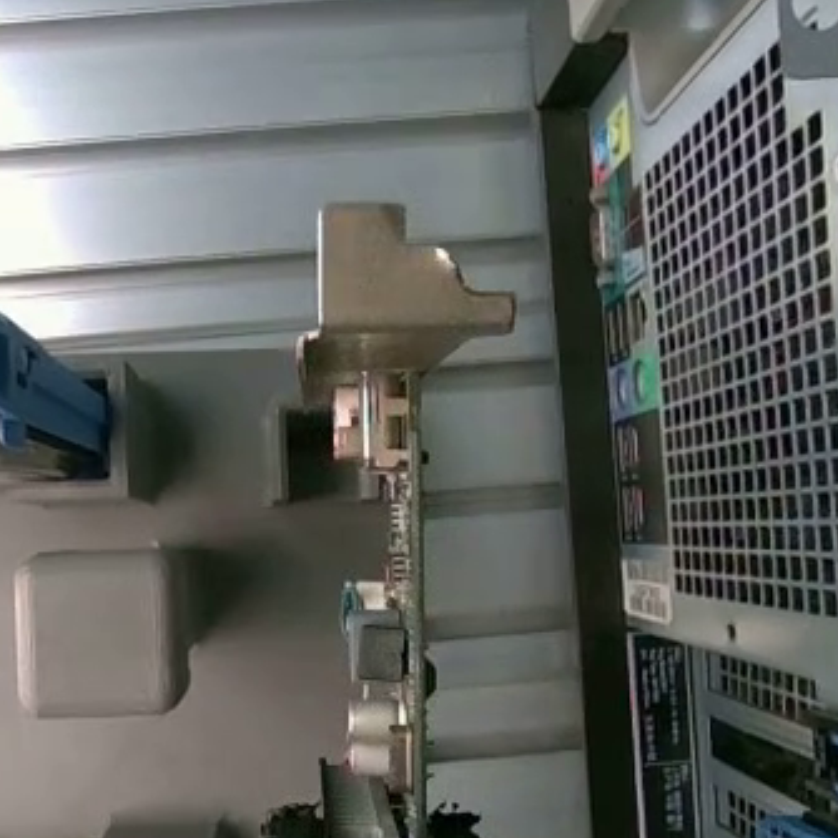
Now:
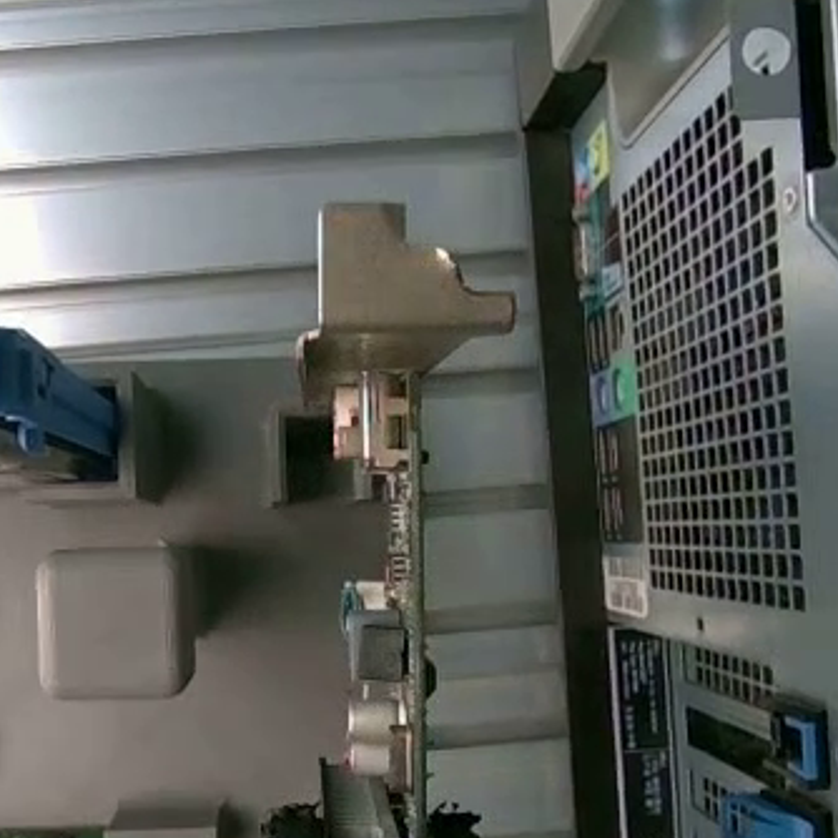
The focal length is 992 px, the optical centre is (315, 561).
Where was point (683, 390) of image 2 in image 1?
[714, 380]
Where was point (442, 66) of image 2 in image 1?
[452, 42]
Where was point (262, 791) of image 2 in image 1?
[261, 804]
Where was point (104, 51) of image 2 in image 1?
[95, 26]
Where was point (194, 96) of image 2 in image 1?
[190, 74]
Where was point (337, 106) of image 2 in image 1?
[341, 84]
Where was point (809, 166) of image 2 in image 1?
out of view
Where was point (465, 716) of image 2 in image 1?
[472, 726]
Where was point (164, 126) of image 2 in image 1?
[158, 105]
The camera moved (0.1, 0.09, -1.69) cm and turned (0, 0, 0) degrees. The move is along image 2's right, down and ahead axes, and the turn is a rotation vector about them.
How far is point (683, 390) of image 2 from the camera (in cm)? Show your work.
In image 1: (714, 380)
Lens distortion: small
Corrected for the turn = (714, 380) rotated by (0, 0, 0) degrees = (714, 380)
Disparity in x = 714 − 683 = 31 px
Pixels from centre = 714 − 315 = 399 px
Depth = (focal length × move right − pixels from centre × move ahead) ÷ disparity = (992 × 0.1 − 399 × (-1.69)) ÷ 31 = (99.2 − (-674.31)) ÷ 31 = 773.51 ÷ 31 = 25.0 cm
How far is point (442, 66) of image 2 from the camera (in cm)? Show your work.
In image 1: (452, 42)
Lens distortion: small
Corrected for the turn = (452, 42) rotated by (0, 0, 0) degrees = (452, 42)
Disparity in y = 42 − 66 = -24 px
Pixels from centre = 42 − 561 = -519 px
Depth = (focal length × move down − pixels from centre × move ahead) ÷ disparity = (992 × 0.09 − (-519) × (-1.69)) ÷ (-24) = (89.28 − 877.11) ÷ (-24) = -787.83 ÷ (-24) = 32.8 cm
